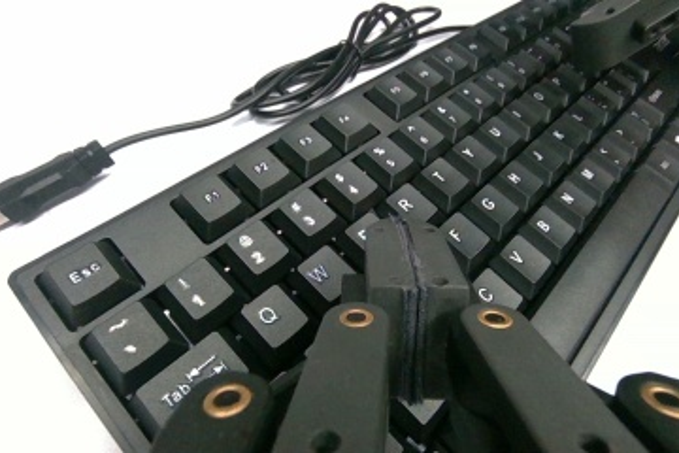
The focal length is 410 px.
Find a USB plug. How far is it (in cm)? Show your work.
Position in the image: (29, 193)
Edges: (26, 174), (44, 210)
Span in the image = sqrt((44 - 26)^2 + (210 - 174)^2) = 40 px
Real span ≈ 1.2 cm
Distance = focal length * real span / span in the image = 410 * 1.2 / 40 = 12.3 cm
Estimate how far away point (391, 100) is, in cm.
16.2
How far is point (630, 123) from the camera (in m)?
0.186
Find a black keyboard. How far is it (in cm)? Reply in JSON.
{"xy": [534, 155], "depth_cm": 16.1}
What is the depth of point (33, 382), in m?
0.108
